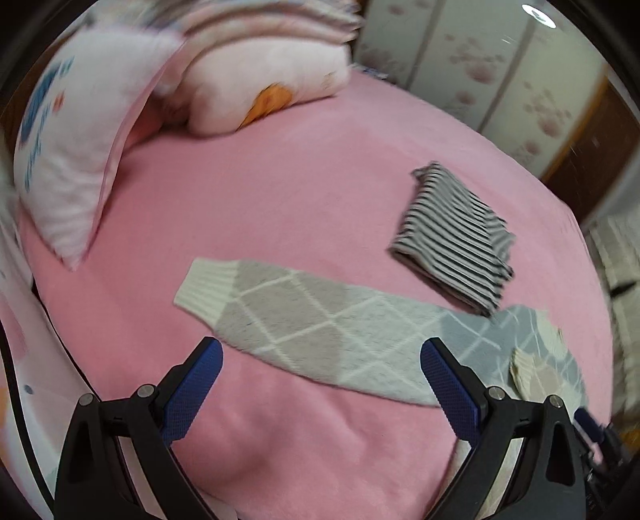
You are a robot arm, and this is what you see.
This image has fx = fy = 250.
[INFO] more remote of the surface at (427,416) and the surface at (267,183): The surface at (267,183).
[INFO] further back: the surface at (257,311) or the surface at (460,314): The surface at (460,314).
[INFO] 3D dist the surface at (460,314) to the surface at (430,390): 5.7 inches.
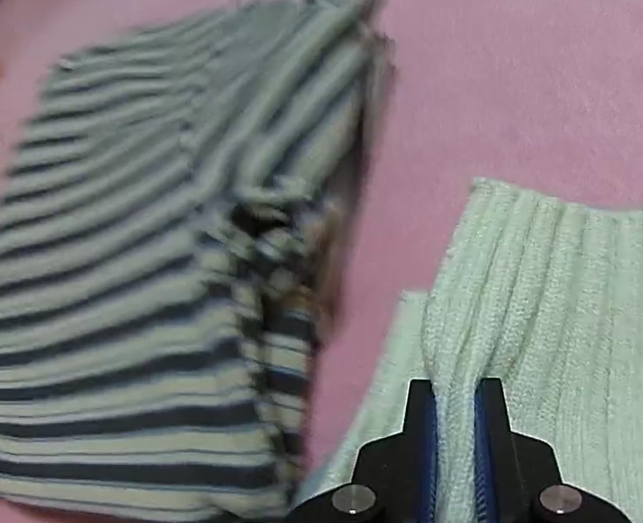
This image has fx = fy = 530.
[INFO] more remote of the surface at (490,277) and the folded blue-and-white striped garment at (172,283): The folded blue-and-white striped garment at (172,283).
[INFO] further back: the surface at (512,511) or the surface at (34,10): The surface at (34,10).
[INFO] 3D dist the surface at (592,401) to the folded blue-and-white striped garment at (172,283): 5.0 inches.
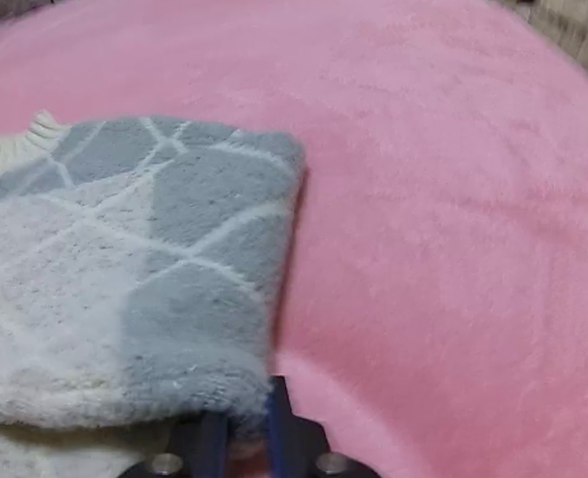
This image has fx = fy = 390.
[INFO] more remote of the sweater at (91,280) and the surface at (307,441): The sweater at (91,280).
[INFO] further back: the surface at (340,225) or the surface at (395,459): The surface at (340,225).
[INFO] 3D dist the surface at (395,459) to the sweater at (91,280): 5.3 inches.
